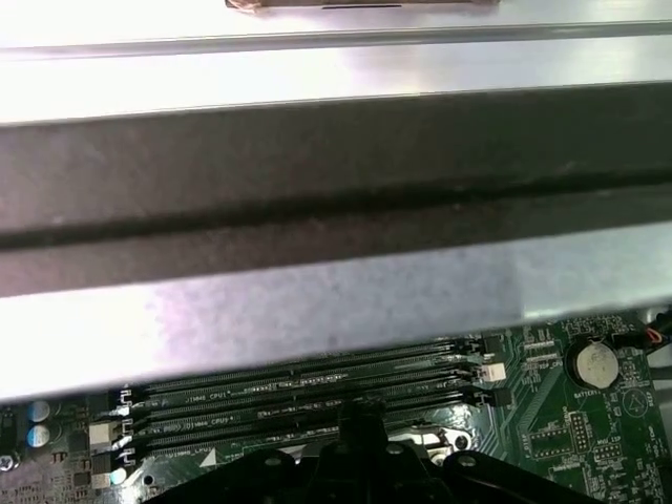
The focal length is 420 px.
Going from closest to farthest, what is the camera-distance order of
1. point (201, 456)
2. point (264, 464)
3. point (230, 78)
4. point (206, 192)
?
1. point (206, 192)
2. point (264, 464)
3. point (201, 456)
4. point (230, 78)

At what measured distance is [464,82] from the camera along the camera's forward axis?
236 mm

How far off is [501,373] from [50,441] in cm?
17.7

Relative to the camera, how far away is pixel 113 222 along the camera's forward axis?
2.8cm

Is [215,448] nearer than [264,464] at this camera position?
No

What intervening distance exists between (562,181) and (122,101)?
0.763 feet

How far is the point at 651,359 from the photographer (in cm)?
20.8

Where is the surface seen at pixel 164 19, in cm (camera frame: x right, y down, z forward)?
(-9.1, -12.7, 22.0)

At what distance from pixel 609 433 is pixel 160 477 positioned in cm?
19.4

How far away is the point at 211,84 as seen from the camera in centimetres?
21.9

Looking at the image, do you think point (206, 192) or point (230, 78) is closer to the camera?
point (206, 192)

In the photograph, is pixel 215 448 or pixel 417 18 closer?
pixel 215 448

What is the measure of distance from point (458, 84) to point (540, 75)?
51 millimetres

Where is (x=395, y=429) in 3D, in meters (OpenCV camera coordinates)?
(0.025, 0.072, 0.173)

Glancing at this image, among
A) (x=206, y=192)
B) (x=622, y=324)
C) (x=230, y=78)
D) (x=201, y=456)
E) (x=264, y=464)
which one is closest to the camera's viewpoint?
(x=206, y=192)

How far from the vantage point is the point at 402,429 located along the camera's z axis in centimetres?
17.4

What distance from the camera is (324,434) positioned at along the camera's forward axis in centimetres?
17.0

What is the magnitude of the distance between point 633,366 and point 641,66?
0.18m

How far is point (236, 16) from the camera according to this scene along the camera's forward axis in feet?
0.73

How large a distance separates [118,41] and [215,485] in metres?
0.23

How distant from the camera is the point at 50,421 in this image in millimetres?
158

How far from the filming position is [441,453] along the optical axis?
0.17 metres

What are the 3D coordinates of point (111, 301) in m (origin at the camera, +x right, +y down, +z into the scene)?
(-0.015, 0.003, 0.028)
